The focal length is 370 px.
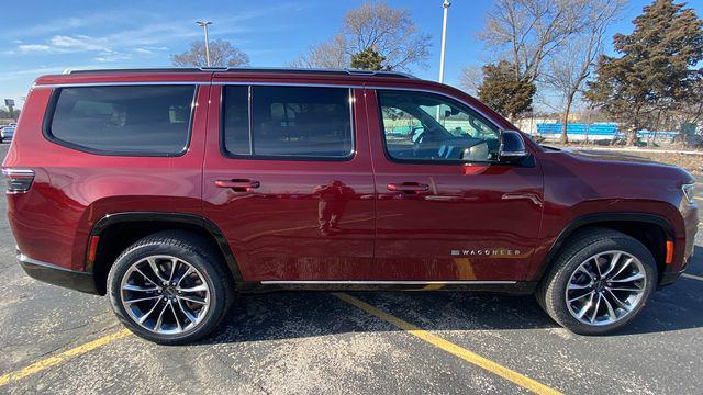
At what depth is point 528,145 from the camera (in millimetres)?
2654

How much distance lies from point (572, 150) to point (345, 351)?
245 centimetres

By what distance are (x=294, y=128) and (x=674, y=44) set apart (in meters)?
30.4

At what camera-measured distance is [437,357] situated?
2604mm

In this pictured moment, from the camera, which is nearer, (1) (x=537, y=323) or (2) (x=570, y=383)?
(2) (x=570, y=383)

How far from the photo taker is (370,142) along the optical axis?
8.35ft

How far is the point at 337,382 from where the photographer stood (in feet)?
7.73

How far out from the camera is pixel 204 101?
2.53 m

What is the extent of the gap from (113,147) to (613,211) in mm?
3500

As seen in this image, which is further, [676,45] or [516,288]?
[676,45]

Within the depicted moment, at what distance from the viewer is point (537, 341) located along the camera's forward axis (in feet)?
9.12

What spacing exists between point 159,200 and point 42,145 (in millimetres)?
893

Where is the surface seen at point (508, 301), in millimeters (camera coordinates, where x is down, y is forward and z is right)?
(949, 3373, 1430)

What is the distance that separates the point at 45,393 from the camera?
2252 mm

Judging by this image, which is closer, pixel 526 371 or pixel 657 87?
pixel 526 371

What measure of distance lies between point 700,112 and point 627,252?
29.5m

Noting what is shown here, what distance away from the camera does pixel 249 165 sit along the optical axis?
2471 mm

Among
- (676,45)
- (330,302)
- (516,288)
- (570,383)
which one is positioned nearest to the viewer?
(570,383)

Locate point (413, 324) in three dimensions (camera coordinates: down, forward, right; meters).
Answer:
(1.03, 3.01, 0.51)

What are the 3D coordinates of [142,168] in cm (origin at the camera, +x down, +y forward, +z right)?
(-19, 244, -139)

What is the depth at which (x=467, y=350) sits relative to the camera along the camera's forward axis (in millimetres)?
2676

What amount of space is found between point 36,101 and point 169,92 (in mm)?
880

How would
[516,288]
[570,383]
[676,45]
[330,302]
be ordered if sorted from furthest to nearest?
[676,45] → [330,302] → [516,288] → [570,383]
